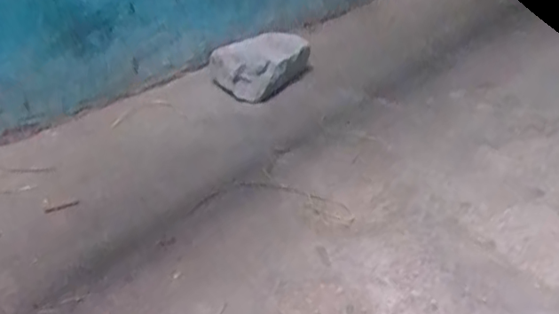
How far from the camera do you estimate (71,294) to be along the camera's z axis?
767 millimetres

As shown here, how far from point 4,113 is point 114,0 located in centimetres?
30.2

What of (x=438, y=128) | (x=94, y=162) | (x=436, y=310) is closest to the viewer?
(x=436, y=310)

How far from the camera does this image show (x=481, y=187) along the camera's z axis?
972 millimetres

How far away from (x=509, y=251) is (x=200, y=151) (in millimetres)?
521

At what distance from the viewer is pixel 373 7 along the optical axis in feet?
5.051

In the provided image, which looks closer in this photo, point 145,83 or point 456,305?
point 456,305

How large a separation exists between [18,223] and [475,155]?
755 millimetres

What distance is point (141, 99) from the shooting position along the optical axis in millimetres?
1162

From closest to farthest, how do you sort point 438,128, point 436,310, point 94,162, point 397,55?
point 436,310 < point 94,162 < point 438,128 < point 397,55

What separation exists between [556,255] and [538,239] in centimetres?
3.6

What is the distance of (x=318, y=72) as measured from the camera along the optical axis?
1250 mm

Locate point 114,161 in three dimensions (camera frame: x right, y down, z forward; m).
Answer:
(-0.280, 0.008, 1.007)

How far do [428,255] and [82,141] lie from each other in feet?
2.007

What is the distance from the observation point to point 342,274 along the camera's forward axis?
819 millimetres

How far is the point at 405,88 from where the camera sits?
48.65 inches

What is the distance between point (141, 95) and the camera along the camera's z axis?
1.173 meters

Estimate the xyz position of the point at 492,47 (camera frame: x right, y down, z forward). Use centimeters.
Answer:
(48.6, -24.9, 135.4)

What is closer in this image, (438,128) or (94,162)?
(94,162)

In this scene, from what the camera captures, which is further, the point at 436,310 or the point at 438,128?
the point at 438,128

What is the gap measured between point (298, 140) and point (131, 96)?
13.88 inches

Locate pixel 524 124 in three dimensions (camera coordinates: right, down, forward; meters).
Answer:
(0.466, -0.062, 1.131)

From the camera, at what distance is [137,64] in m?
1.202
